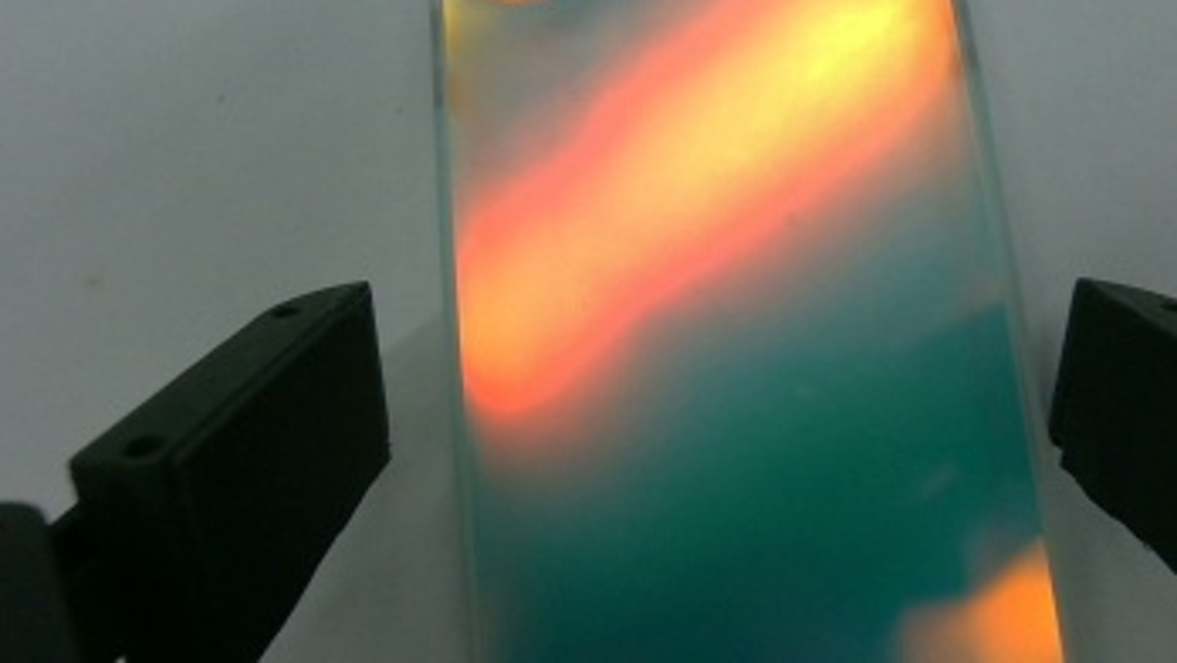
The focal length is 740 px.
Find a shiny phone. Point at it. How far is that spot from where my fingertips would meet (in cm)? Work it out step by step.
Where the fingertips would meet: pixel (722, 306), depth ≈ 11.4 cm
Shiny phone: pixel (722, 272), depth ≈ 9.3 cm
Forward = object depth - fingertip depth = 9.3 - 11.4 = -2.1 cm
Right of the fingertips ≈ -0.2 cm
Down from the fingertips ≈ -0.6 cm
Total distance = √(forward² + right² + down²) = √((-2.1)² + (-0.2)² + (-0.6)²) = 2.2 cm
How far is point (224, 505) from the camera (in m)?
0.06
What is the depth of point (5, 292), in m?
0.11
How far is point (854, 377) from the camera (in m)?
0.09
